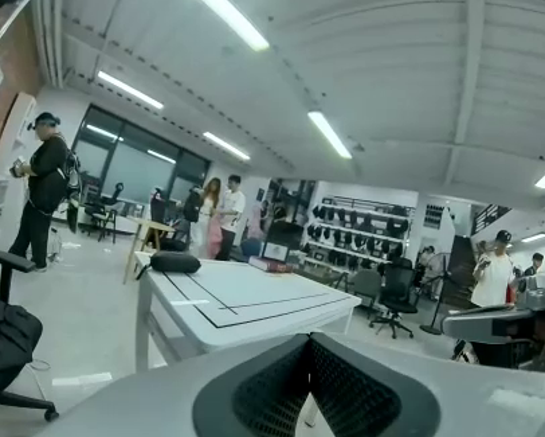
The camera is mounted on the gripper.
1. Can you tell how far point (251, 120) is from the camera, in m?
3.747 m
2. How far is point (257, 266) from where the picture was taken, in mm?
1072 mm
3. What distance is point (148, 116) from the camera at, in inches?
172.4 in
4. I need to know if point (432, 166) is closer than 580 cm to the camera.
yes
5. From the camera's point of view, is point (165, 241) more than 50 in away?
yes
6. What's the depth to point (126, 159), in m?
4.362 m
